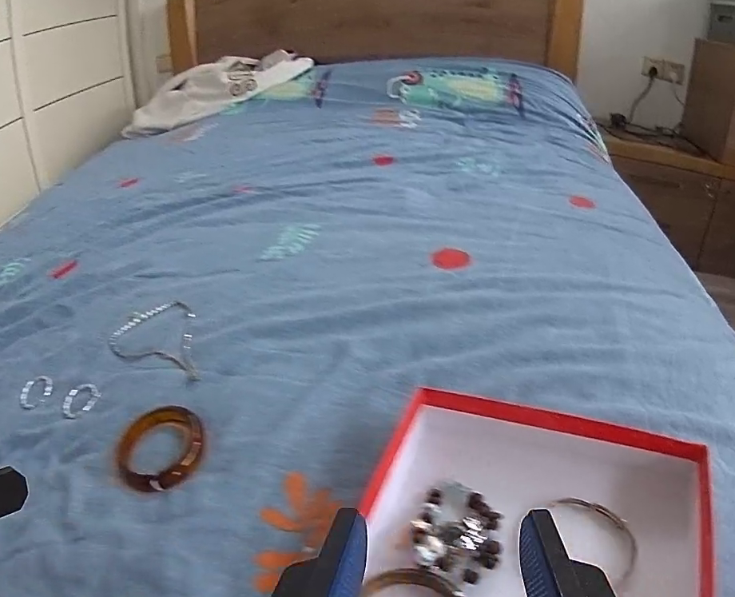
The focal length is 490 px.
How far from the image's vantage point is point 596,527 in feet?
0.84

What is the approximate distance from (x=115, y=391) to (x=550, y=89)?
134.7cm

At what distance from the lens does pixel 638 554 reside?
0.23 metres

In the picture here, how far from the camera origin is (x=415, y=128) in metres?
1.09

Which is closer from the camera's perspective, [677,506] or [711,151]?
[677,506]

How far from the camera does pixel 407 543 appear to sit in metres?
0.27

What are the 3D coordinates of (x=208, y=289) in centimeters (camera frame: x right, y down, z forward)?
(-17.7, -1.5, 53.0)

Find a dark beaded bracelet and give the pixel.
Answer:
(460, 539)

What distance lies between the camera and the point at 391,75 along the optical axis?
4.488ft

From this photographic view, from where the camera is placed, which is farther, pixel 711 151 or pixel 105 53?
pixel 105 53

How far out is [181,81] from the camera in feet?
4.99

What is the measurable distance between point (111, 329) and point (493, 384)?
39.7 cm

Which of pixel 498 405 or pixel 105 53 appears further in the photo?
pixel 105 53

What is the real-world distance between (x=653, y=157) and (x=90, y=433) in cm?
160.1

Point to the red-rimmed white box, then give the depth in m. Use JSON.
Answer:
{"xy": [701, 491], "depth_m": 0.235}

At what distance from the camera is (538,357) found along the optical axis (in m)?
0.40

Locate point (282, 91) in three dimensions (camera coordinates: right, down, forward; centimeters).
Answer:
(-27.3, -63.8, 140.5)

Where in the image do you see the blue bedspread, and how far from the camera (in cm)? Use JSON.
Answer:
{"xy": [352, 235], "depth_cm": 62.2}

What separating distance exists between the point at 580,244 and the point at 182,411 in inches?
19.53

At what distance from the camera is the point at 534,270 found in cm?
52.1
